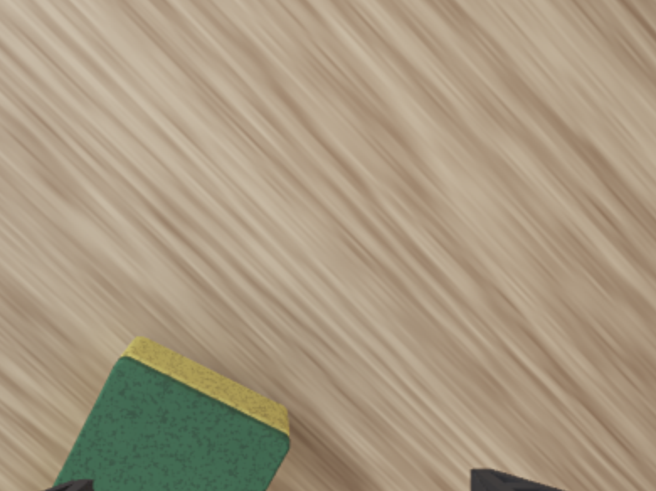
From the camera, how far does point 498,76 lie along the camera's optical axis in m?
0.230

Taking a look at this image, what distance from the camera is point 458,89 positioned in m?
0.229

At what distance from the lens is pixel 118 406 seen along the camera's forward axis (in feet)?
0.653

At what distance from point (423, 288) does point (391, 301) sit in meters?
0.013

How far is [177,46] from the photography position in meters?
0.218

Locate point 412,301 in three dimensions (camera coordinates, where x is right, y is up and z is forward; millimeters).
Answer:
(31, -21, 237)

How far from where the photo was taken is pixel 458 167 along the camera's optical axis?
23.2cm

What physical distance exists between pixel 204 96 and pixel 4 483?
0.535ft

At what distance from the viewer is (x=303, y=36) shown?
221 mm

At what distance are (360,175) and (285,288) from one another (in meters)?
0.049

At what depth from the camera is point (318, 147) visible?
22.6cm

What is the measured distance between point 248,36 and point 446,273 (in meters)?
0.109

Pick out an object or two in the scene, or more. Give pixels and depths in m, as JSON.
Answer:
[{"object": "sponge", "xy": [172, 469], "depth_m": 0.203}]

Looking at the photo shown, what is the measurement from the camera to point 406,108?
0.228 m

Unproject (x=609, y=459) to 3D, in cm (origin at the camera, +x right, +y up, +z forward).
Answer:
(10.9, -8.3, 25.2)
